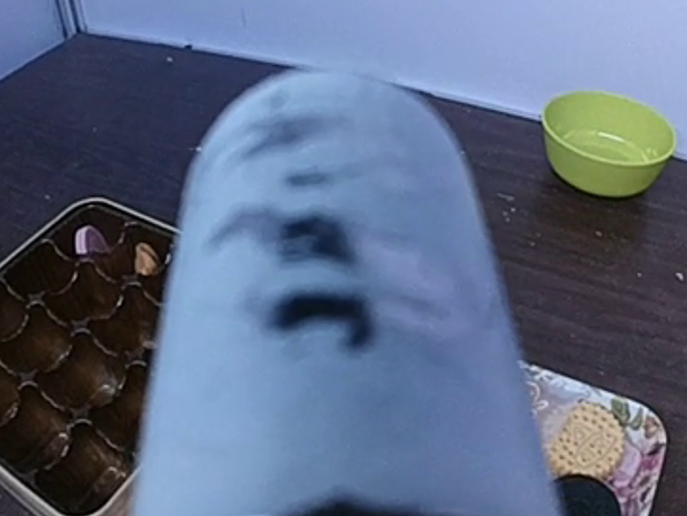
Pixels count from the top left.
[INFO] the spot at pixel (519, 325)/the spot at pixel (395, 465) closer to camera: the spot at pixel (395, 465)
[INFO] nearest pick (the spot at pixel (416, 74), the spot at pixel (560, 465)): the spot at pixel (560, 465)
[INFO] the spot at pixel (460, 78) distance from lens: 62.2 centimetres
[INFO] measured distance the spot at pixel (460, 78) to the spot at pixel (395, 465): 61.1 centimetres
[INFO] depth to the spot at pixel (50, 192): 52.4 centimetres
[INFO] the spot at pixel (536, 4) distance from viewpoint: 53.6 centimetres
